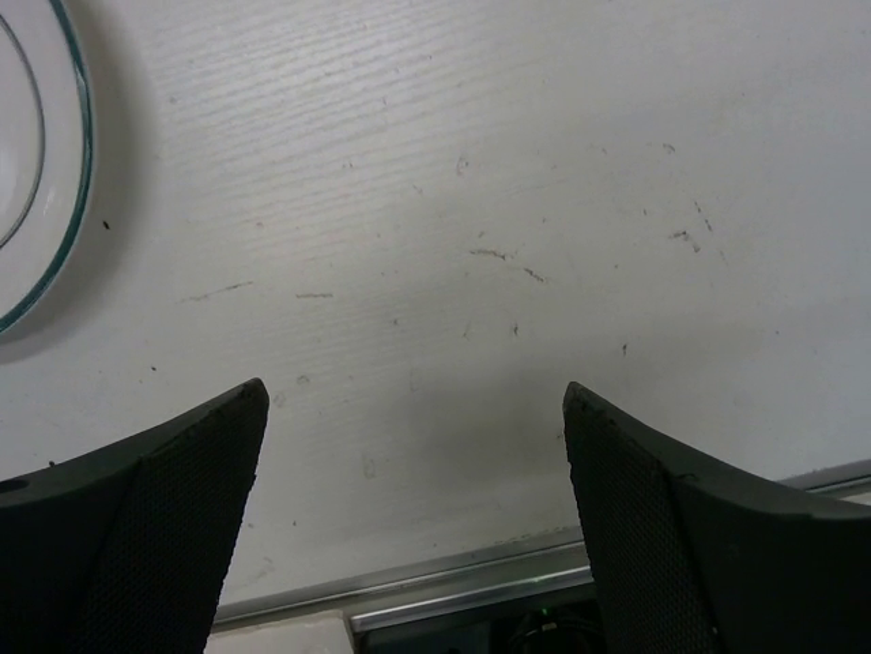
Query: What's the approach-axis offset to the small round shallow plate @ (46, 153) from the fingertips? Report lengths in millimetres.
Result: About 108 mm, forward only.
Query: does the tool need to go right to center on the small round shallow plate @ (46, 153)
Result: No.
